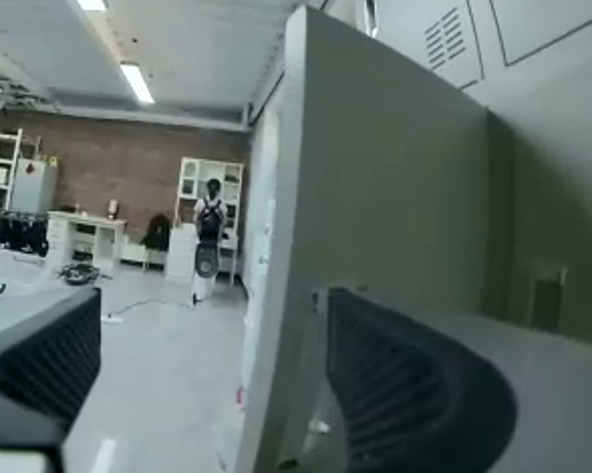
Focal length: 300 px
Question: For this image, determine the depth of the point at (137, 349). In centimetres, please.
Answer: approx. 225.2 cm

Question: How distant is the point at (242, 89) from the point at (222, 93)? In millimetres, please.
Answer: approx. 361 mm

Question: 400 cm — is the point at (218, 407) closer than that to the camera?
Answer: yes

